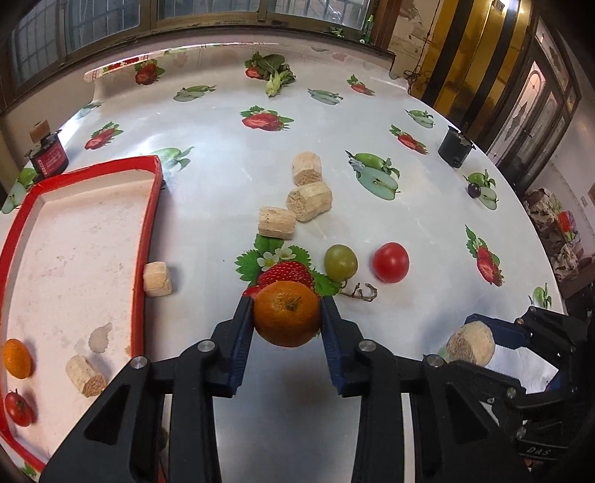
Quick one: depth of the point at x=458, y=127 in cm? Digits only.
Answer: 103.2
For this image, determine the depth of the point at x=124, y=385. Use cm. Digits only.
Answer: 4.8
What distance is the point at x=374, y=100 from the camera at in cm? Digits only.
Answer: 46.7
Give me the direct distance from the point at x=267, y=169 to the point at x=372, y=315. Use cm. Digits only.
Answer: 17.7
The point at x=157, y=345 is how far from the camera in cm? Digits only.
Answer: 12.3
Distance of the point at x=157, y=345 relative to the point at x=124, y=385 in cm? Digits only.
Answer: 8.7
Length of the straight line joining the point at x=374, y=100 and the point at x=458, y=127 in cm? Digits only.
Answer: 105.1
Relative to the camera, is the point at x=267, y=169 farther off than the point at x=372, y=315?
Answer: yes
